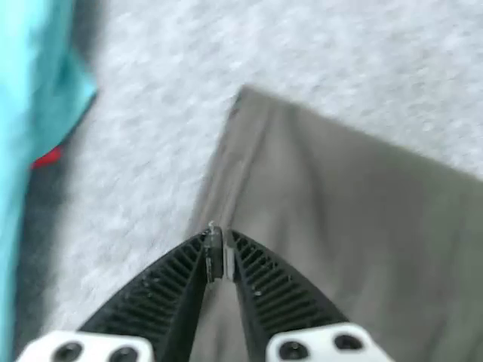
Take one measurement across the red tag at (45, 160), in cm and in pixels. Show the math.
Real size ~ 1.9 cm
Edges: (34, 168), (60, 150)
Size in pixels = sqrt((60 - 34)**2 + (168 - 150)**2) = 32 px
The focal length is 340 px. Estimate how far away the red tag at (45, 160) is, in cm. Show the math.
Distance from the camera = focal length * real size / size in pixels = 340 * 1.9 / 32 = 20.2 cm
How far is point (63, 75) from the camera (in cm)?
19.6
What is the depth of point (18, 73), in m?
0.162
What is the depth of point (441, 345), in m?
0.220
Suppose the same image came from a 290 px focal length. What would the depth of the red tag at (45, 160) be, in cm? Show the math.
Distance from the camera = focal length * real size / size in pixels = 290 * 1.9 / 32 = 17.2 cm
